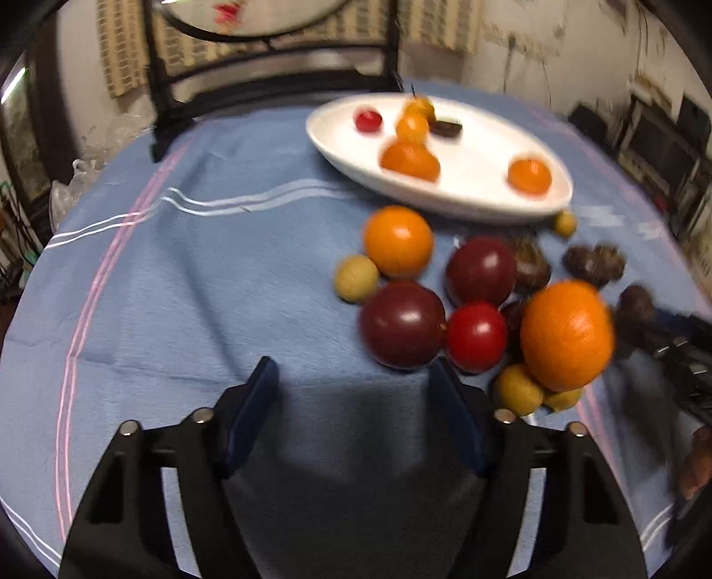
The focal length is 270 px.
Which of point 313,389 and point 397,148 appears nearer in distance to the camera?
point 313,389

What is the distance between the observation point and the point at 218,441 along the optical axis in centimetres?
6.4

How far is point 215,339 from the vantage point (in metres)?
0.12

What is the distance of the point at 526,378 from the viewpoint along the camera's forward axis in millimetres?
96

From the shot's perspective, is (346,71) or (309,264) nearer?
(309,264)

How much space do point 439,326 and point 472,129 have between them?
0.973ft

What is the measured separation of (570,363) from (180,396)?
170 mm

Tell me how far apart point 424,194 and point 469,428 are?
12.5cm

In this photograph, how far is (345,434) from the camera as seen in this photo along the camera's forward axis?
0.10 meters

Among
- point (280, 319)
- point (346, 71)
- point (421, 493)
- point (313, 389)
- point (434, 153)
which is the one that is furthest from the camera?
point (346, 71)

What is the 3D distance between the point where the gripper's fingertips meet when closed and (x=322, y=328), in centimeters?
2.3

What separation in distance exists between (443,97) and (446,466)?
54.6cm

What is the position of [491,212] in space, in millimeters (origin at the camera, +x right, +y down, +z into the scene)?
(84, -48, 145)

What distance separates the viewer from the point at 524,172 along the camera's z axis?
18.4cm

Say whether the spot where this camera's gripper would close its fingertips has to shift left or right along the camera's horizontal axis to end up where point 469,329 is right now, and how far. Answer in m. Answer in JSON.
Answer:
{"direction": "right", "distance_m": 0.050}

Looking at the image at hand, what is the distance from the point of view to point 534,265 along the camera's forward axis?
5.36 inches

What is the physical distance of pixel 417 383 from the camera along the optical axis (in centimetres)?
11.8

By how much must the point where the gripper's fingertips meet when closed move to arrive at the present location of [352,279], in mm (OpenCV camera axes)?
(0, -41, 4)

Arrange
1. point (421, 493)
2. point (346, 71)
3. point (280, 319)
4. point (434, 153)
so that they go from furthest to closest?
point (346, 71) → point (434, 153) → point (280, 319) → point (421, 493)

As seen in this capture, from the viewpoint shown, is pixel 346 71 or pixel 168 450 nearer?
pixel 168 450

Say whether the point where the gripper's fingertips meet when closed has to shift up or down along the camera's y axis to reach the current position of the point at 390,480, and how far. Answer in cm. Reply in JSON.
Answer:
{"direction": "down", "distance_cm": 4.2}

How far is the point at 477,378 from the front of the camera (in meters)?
0.12

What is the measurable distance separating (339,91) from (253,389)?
396 mm

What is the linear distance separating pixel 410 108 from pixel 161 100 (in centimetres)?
34.8

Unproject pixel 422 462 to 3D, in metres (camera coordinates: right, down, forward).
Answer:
(0.030, 0.072, 0.097)

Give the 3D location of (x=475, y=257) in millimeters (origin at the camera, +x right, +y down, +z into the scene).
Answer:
(60, -17, 124)

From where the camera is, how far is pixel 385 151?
0.16 m
